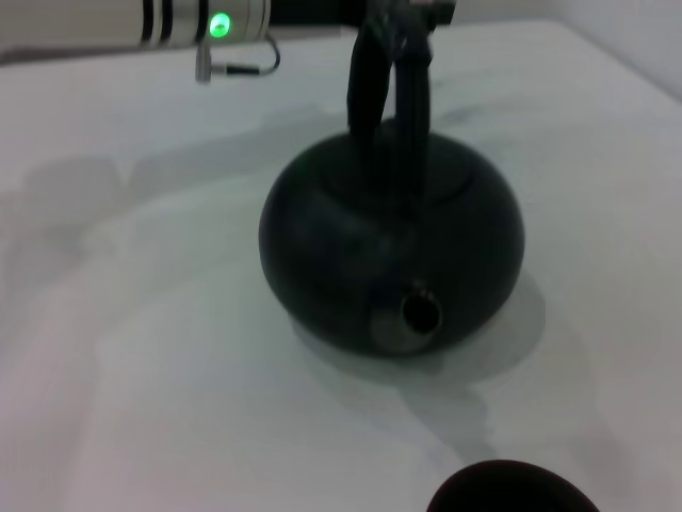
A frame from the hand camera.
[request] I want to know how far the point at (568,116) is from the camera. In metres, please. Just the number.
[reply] 0.526
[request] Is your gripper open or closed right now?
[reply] I can't tell, because no pair of my own jaws is clearly visible in this view.
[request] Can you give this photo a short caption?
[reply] A dark teapot sits on a white surface beneath part of a robot arm with a green light.
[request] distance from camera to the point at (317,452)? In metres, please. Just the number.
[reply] 0.284
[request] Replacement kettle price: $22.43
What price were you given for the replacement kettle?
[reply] $22.43
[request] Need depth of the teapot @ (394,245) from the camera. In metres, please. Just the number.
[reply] 0.271
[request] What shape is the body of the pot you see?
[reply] Its body is round and slightly flattened, like a squashed ball.
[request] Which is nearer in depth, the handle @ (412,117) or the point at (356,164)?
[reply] handle @ (412,117)
